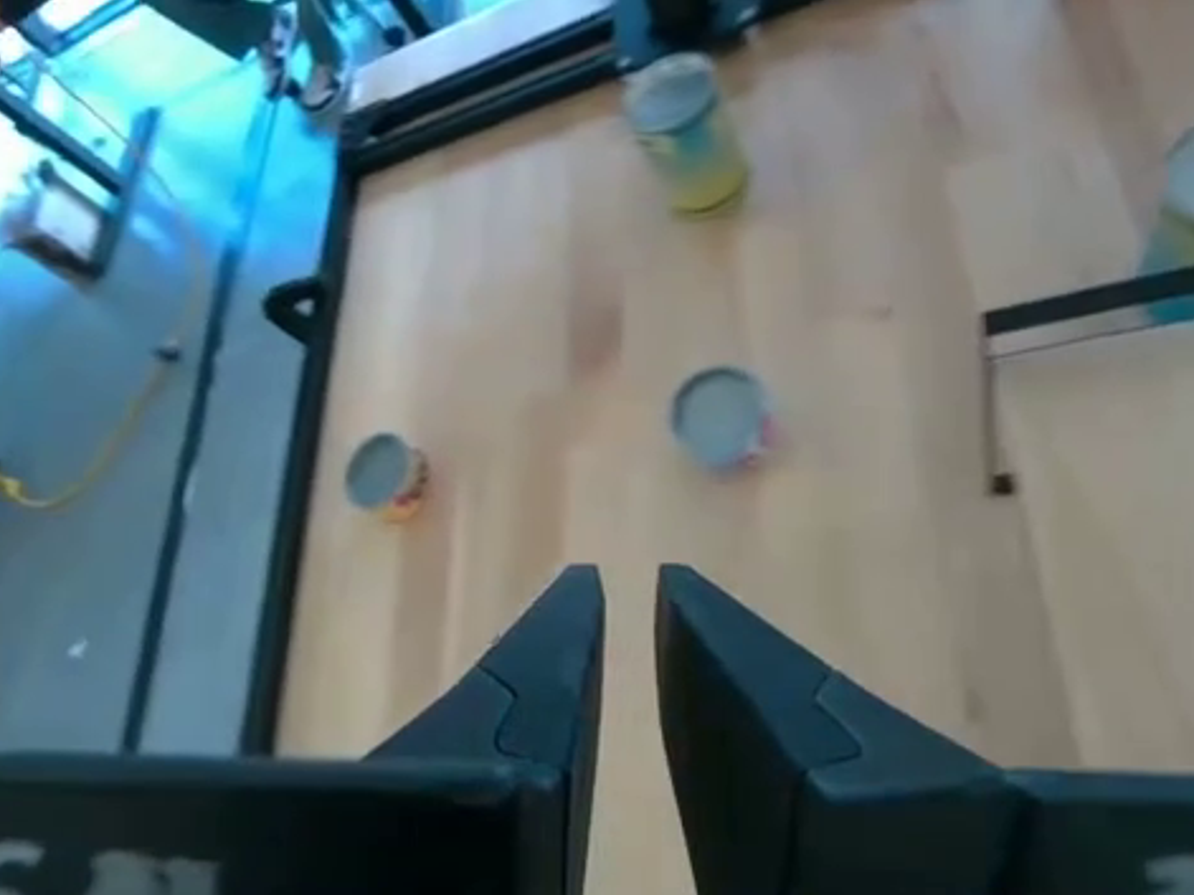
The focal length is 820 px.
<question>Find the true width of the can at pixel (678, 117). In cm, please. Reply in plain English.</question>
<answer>The breadth of the can at pixel (678, 117) is about 6.1 cm.</answer>
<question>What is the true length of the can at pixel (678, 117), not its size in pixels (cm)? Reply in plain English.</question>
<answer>The real-world length of the can at pixel (678, 117) comes to approximately 11.3 cm.</answer>
